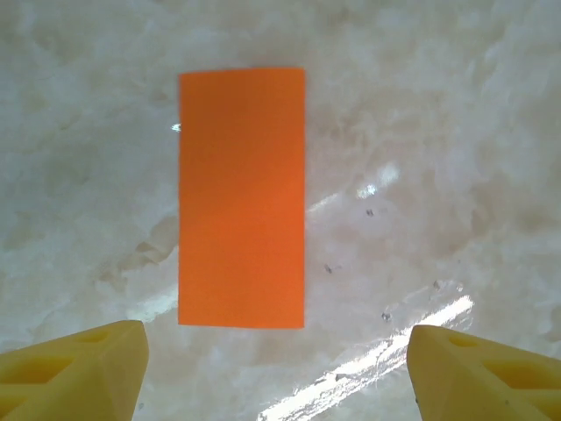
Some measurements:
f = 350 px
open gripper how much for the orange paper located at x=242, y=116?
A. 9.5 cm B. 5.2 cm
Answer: A
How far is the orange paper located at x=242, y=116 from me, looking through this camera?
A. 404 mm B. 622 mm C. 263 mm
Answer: C
